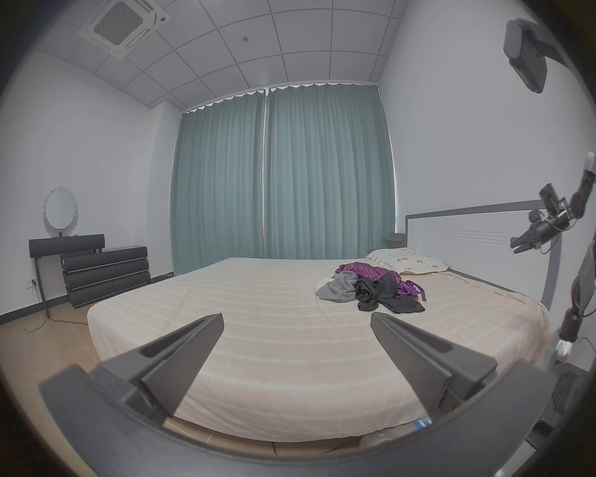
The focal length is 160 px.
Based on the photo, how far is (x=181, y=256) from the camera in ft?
7.20

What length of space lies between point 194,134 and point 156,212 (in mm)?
1374

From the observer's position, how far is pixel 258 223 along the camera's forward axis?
2.02m

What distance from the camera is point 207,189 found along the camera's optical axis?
207.3cm

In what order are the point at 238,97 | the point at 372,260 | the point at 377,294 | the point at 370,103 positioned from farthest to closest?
the point at 238,97, the point at 370,103, the point at 372,260, the point at 377,294

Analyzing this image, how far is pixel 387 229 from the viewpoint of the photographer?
6.153 feet

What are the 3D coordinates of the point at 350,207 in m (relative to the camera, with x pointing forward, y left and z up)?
(1.883, -0.640, 0.371)

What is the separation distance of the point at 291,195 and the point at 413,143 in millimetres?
1487

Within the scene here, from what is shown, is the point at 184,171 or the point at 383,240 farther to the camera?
the point at 184,171

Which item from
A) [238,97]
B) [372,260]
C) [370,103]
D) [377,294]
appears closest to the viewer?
[377,294]

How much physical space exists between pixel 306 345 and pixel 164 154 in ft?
10.08

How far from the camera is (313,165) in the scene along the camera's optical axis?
189.4 cm

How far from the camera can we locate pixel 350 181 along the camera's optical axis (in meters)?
1.86

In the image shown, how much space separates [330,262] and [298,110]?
2052mm

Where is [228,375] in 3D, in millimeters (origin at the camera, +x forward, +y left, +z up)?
(277, 157, -311)

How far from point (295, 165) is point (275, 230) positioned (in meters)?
0.85

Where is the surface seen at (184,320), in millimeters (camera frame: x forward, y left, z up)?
(464, 406, -296)

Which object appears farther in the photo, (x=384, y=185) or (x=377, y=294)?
(x=384, y=185)

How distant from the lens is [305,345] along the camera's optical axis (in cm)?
39.9

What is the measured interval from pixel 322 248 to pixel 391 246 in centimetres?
84.4

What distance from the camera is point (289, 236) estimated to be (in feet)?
6.52

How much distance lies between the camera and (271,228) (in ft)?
6.58
